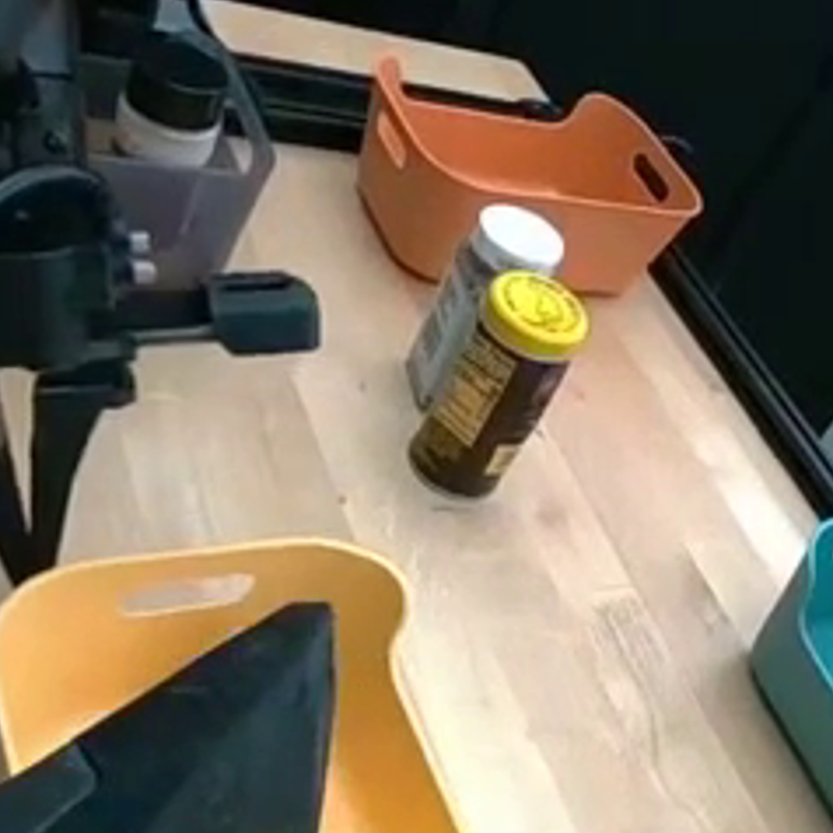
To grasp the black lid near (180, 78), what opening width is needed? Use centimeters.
4.3 centimeters
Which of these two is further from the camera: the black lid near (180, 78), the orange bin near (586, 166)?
the orange bin
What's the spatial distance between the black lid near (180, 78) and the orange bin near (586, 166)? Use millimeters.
353 millimeters
